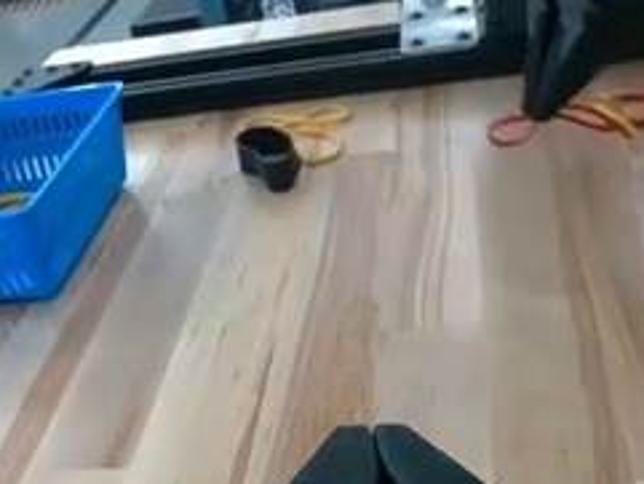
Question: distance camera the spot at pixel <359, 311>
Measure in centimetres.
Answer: The camera is 37.8 cm from the spot at pixel <359, 311>.

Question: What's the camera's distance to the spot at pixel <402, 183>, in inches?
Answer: Maybe 18.6 in.

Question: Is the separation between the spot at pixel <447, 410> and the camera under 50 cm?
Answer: Yes

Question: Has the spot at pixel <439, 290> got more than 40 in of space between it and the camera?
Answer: No

